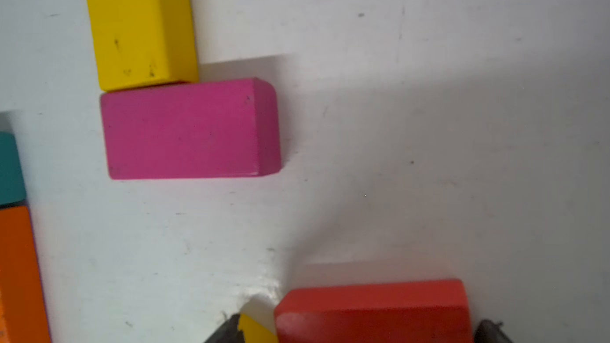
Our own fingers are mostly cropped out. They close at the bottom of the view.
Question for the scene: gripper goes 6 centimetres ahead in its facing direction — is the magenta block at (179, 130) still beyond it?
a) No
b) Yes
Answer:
a) No
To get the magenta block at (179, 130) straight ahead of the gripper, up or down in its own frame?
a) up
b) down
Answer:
a) up
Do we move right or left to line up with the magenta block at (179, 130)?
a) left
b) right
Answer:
a) left
